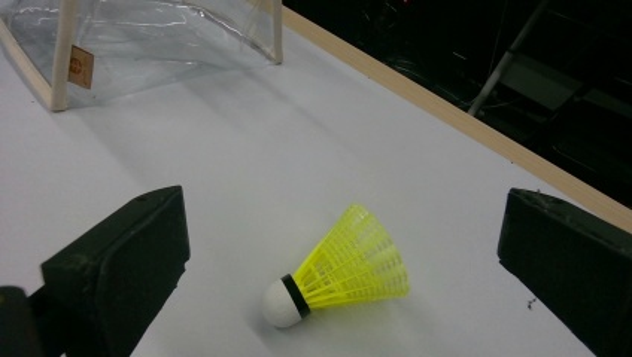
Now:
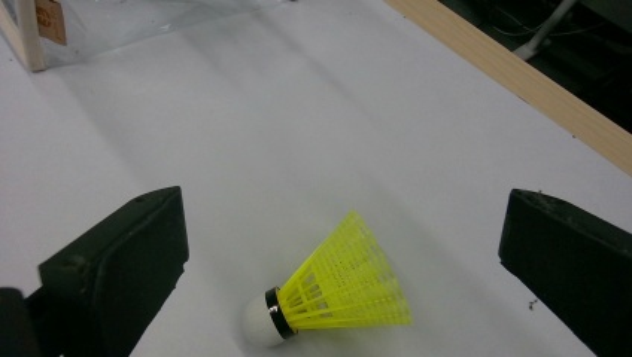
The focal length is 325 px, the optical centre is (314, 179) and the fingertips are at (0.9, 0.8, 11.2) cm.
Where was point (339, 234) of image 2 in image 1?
[342, 222]
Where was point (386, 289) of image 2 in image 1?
[390, 260]
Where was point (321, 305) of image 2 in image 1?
[332, 281]
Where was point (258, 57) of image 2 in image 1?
[252, 103]
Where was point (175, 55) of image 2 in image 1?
[180, 100]
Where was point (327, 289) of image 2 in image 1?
[338, 266]
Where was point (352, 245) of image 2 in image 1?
[356, 226]
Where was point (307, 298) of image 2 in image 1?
[320, 275]
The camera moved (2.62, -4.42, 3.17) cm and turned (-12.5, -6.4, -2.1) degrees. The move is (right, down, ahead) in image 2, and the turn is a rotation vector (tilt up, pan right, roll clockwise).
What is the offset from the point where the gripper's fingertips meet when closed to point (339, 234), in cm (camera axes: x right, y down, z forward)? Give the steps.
Match in image 1: (342, 222)
Lens distortion: small
Without the rotation = (342, 222) rotated by (12.5, 6.4, 2.1) degrees = (379, 153)
Parallax in y = 153 - 234 = -81 px
Pixels from centre = 153 - 179 = -26 px
Depth = (focal length * move down - pixels from centre * move ahead) / parallax = (325 * (-4.42) - (-26) * 3.17) / (-81) = (-1436.5 - (-82.42)) / (-81) = -1354.08 / (-81) = 16.7 cm
Right of the camera = (x - centre x) * depth / focal length = (339 - 314) * 16.7 / 325 = 1.3 cm
Down from the camera = (y - centre y) * depth / focal length = (234 - 179) * 16.7 / 325 = 2.8 cm
From the fingertips = (right, down, depth) - fingertips = (1.3, 2.8, 16.7) - (0.9, 0.8, 11.2) = (0.4, 2.0, 5.5) cm
Would closing now pinch that exact spot? no
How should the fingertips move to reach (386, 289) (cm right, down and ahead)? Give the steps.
Match in image 1: (390, 260)
Lens distortion: small
Without the rotation = (390, 260) rotated by (12.5, 6.4, 2.1) degrees = (425, 192)
Parallax in y = 192 - 289 = -97 px
Pixels from centre = 192 - 179 = 13 px
Depth = (focal length * move down - pixels from centre * move ahead) / parallax = (325 * (-4.42) - 13 * 3.17) / (-97) = (-1436.5 - 41.21) / (-97) = -1477.71 / (-97) = 15.2 cm
Right of the camera = (x - centre x) * depth / focal length = (386 - 314) * 15.2 / 325 = 3.4 cm
Down from the camera = (y - centre y) * depth / focal length = (289 - 179) * 15.2 / 325 = 5.1 cm
From the fingertips = (right, down, depth) - fingertips = (3.4, 5.1, 15.2) - (0.9, 0.8, 11.2) = (2.5, 4.3, 4.0) cm
Would closing now pinch that exact spot? no
